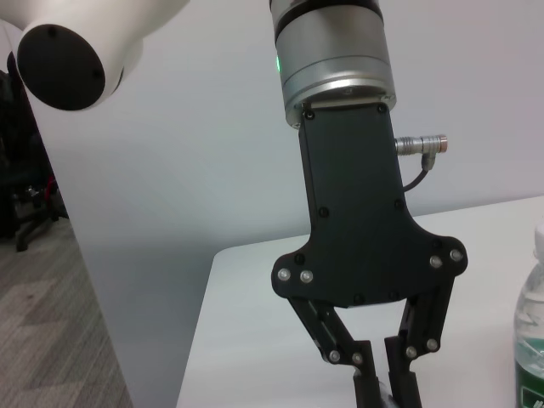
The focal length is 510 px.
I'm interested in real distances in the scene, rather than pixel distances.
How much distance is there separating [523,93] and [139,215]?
2.000 feet

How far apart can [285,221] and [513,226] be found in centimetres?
33.6

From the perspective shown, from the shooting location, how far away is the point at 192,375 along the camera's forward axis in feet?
1.77

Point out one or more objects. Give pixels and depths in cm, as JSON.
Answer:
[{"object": "bottle", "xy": [530, 331], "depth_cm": 33.7}]

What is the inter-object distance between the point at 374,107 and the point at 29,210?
4.10m

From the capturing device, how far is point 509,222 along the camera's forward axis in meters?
0.75

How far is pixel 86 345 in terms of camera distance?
2.26 metres

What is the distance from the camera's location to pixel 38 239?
3693 mm

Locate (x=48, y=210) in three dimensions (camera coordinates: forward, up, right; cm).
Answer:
(379.0, -3.6, -167.6)

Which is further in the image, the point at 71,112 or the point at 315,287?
the point at 71,112

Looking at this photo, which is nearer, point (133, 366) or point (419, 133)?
point (419, 133)

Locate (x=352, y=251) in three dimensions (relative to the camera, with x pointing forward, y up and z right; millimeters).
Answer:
(244, -22, 35)

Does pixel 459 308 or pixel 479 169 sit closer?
pixel 459 308

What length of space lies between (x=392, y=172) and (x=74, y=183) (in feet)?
2.17

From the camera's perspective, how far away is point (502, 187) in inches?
32.34

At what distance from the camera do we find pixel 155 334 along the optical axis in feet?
2.95

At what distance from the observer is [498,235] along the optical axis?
718 millimetres

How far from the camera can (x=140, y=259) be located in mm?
846
